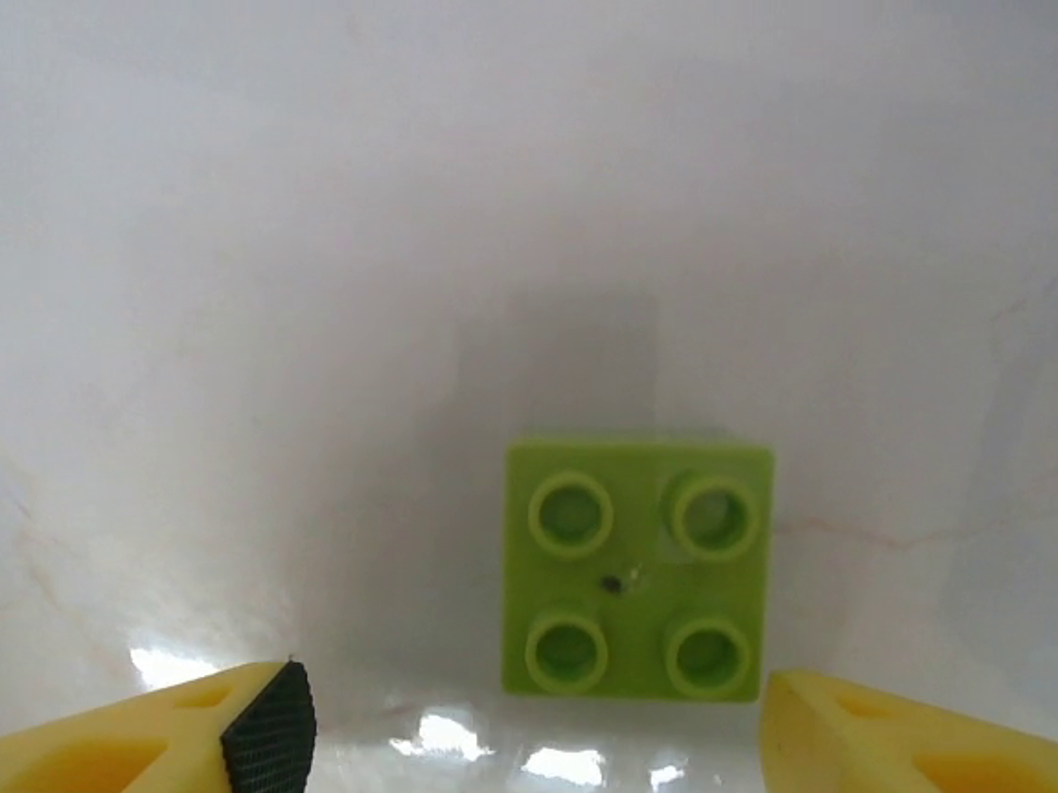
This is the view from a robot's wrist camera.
6.7cm: is the lime green lego brick wider than that?
no
How far does the camera sit from the lime green lego brick? (in cm) A rough figure will do.
8
